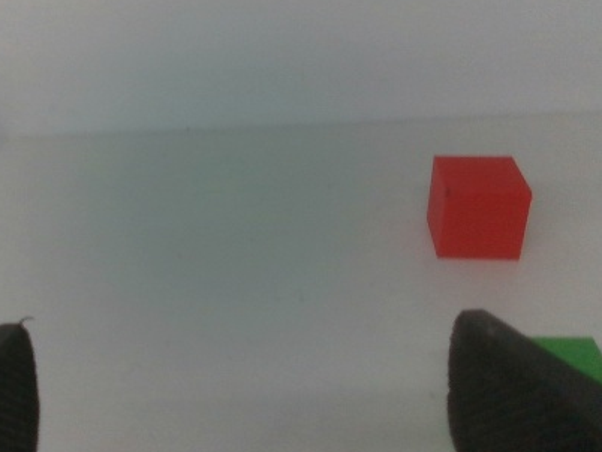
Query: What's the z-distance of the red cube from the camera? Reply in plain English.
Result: The estimated depth of the red cube from the camera is 42.8 cm.
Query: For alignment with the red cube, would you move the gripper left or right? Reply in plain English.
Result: In this image, the red cube sits on the gripper's right.
